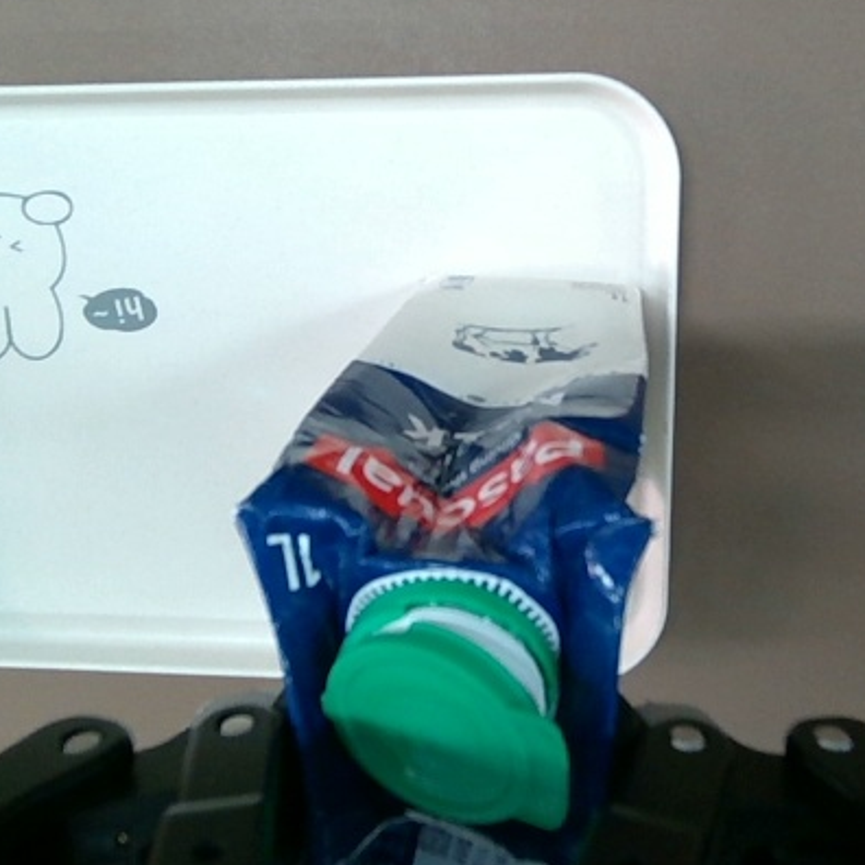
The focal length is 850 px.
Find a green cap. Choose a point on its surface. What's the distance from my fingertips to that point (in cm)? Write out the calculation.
Where the fingertips would meet: pixel (458, 662), depth ≈ 16.4 cm
Green cap: pixel (444, 678), depth ≈ 10.1 cm
Forward = object depth − fingertip depth = 10.1 − 16.4 = -6.3 cm
Right of the fingertips ≈ 0.2 cm
Down from the fingertips ≈ -2.1 cm
Distance = √(forward² + right² + down²) = √((-6.3)² + 0.2² + (-2.1)²) = 6.6 cm
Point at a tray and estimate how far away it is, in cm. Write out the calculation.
Position in the image: (79, 378)
Edges: (243, 83), (254, 672)
Apparent span = √((254 − 243)² + (672 − 83)²) = 589 px
True span ≈ 22.5 cm
Distance = focal length × true span / apparent span = 850 × 22.5 / 589 = 32.5 cm
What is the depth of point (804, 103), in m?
0.285
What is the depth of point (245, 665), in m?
0.334
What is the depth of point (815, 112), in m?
0.285
